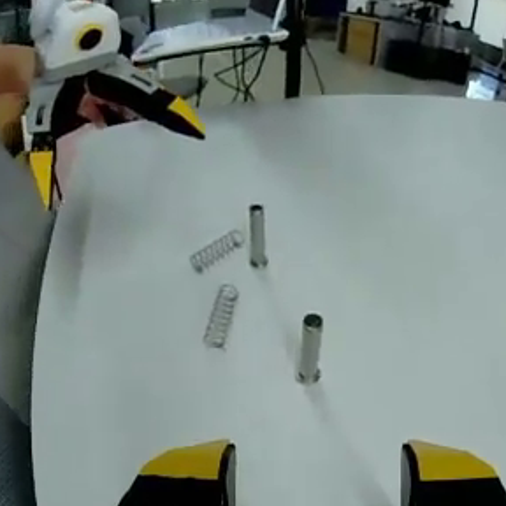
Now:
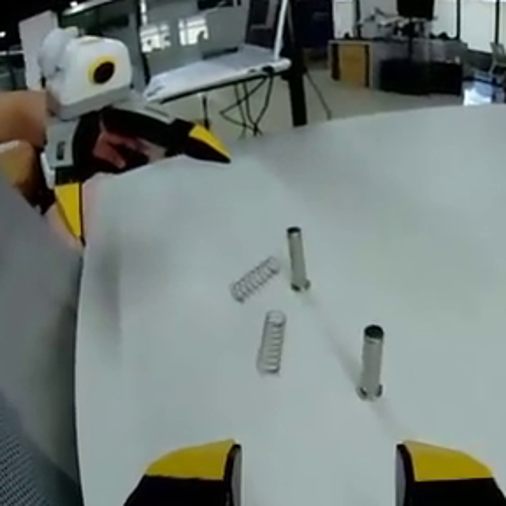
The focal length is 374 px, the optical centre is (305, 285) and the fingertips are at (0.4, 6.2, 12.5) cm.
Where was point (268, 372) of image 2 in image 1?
[214, 346]
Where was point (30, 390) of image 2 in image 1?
out of view
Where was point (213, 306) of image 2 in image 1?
[172, 273]
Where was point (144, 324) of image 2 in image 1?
[105, 284]
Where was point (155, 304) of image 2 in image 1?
[118, 265]
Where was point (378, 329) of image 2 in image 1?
[318, 318]
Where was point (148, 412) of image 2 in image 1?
[99, 371]
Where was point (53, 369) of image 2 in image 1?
[16, 316]
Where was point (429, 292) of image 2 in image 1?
[385, 284]
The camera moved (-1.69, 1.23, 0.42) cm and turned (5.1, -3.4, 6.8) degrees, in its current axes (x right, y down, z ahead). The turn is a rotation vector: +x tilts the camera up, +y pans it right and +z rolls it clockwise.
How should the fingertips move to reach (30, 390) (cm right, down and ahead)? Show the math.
In image 1: out of view, so can't triangulate
Estimated depth ≈ 22.9 cm
Right of the camera ≈ -21.8 cm
Down from the camera ≈ 8.4 cm
Offset = (right, down, depth) - fingertips = (-21.8, 8.4, 22.9) - (0.4, 6.2, 12.5) = (-22.2, 2.2, 10.4) cm
Between the fingers? no
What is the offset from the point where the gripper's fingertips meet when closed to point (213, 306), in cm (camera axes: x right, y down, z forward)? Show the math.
In image 1: (172, 273)
Lens distortion: too large to triangulate
Estimated depth ≈ 31.1 cm
Right of the camera ≈ -7.8 cm
Down from the camera ≈ 1.8 cm
Offset = (right, down, depth) - fingertips = (-7.8, 1.8, 31.1) - (0.4, 6.2, 12.5) = (-8.2, -4.4, 18.6) cm
Between the fingers? no
